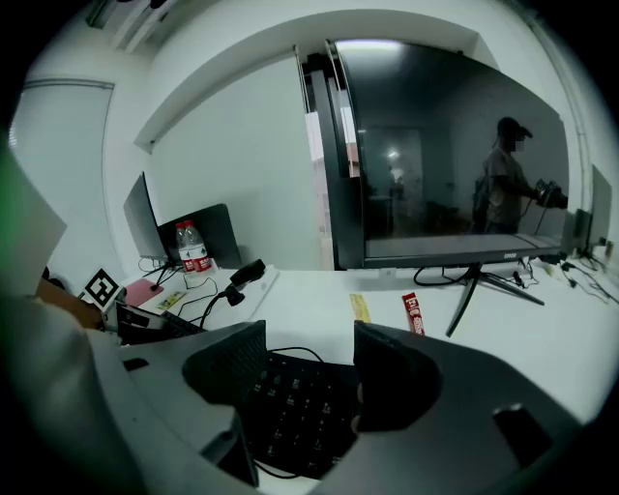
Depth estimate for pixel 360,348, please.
Estimated at 0.080 m.
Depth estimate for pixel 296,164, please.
Estimated at 0.534 m.
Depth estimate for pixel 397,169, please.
Estimated at 0.158 m.
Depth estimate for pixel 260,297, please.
Estimated at 0.316 m.
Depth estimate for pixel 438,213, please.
Estimated at 0.161 m.
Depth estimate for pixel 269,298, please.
Estimated at 0.334 m.
